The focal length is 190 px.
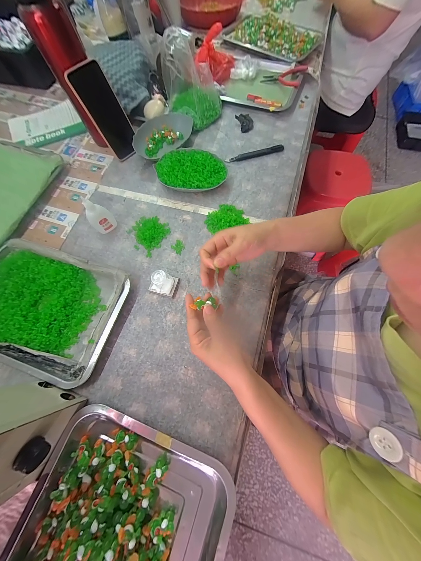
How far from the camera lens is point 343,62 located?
72.1 cm

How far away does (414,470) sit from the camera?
14.9 cm

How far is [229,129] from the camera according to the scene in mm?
509

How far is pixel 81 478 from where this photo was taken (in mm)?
271

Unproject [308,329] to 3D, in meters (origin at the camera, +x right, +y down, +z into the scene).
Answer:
(0.159, 0.079, 0.303)

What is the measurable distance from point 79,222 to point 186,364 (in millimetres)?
394

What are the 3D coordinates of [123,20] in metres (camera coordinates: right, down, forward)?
(-0.236, -0.702, 0.506)

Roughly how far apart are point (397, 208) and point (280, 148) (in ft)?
1.134

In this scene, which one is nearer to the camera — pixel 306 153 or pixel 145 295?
pixel 145 295

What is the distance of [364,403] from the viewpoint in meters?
0.199

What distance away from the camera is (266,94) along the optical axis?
54.2cm

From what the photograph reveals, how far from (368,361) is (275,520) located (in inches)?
43.81

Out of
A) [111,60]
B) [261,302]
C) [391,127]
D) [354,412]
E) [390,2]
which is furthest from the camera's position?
[391,127]

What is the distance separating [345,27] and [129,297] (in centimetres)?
116.0

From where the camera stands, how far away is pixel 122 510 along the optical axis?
0.803ft

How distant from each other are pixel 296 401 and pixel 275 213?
381 mm

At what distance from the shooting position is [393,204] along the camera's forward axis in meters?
0.236

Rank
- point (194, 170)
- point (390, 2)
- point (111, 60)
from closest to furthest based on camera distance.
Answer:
point (194, 170)
point (111, 60)
point (390, 2)

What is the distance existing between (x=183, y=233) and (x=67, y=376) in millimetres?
337

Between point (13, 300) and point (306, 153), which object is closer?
point (13, 300)

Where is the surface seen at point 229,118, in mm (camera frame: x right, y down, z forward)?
(54, -450, 519)

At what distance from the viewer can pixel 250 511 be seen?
0.806 meters

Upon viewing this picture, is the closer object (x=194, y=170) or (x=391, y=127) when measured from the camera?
(x=194, y=170)
